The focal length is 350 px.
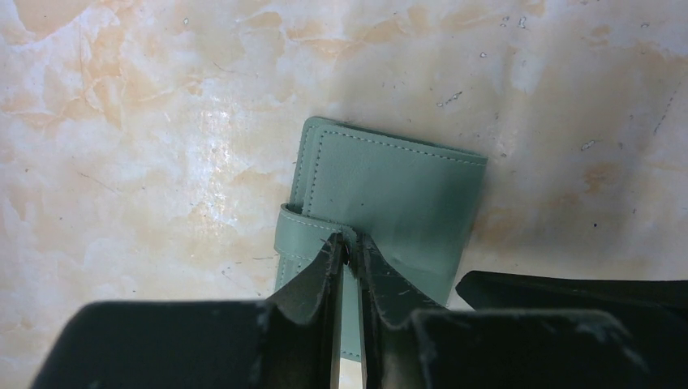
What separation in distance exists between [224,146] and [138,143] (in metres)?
0.044

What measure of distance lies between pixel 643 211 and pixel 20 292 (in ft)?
1.055

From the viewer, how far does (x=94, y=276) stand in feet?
0.618

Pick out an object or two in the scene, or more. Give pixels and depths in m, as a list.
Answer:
- beige marbled tabletop (122, 162): 0.172 m
- small sage-green card holder (389, 194): 0.148 m

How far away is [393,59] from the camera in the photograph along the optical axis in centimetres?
14.9

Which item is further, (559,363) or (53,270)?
(53,270)

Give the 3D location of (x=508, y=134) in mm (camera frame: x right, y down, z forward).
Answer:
(69, -26, 152)

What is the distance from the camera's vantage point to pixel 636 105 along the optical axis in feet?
0.473

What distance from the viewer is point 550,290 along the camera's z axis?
0.386ft

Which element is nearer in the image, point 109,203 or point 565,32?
point 565,32

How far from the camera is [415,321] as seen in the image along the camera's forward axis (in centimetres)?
3.5

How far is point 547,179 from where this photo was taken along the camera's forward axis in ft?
0.507

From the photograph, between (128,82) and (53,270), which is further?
(53,270)

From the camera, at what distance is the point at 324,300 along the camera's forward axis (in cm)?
7.9

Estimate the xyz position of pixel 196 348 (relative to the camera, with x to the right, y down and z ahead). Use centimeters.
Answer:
(-1.3, 1.3, 3.0)

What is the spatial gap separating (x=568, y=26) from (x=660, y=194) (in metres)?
0.083

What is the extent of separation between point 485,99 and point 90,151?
0.189 meters

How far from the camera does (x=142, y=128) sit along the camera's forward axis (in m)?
0.167
